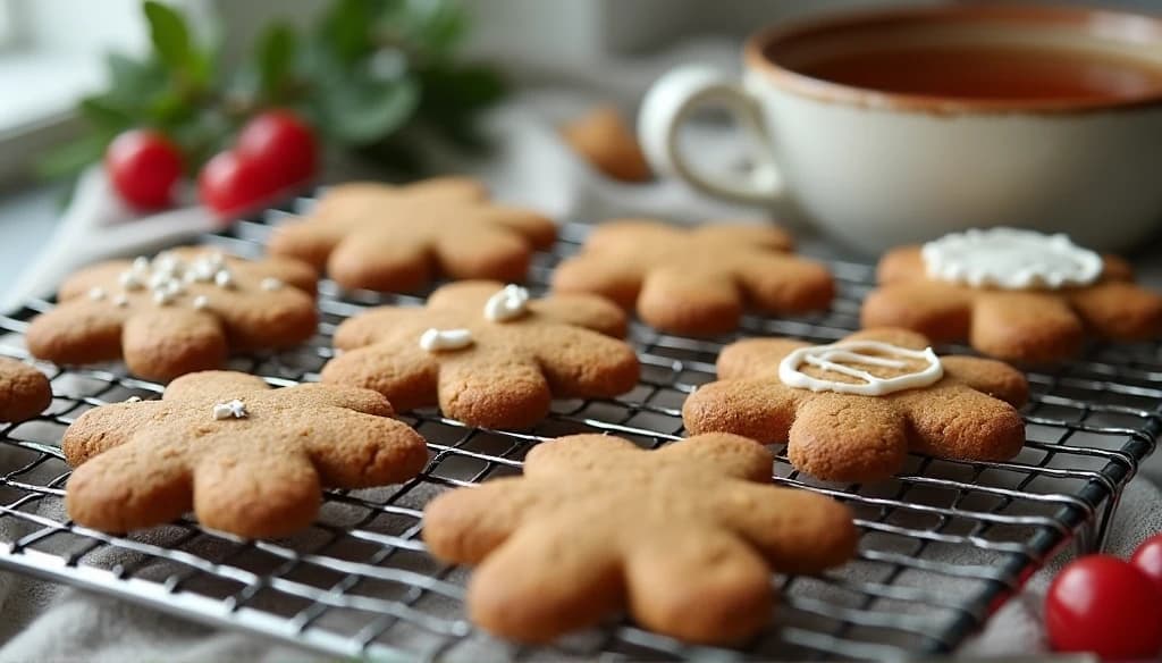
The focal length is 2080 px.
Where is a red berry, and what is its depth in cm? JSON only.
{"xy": [144, 169], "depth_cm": 53.6}
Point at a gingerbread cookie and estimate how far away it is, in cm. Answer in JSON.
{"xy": [637, 538], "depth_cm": 35.4}
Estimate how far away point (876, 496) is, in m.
0.394
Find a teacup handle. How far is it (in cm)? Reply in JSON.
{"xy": [680, 109], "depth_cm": 50.6}
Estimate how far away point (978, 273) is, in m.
0.451
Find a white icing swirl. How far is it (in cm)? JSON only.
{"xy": [1011, 261], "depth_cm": 45.4}
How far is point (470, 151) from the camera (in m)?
0.582
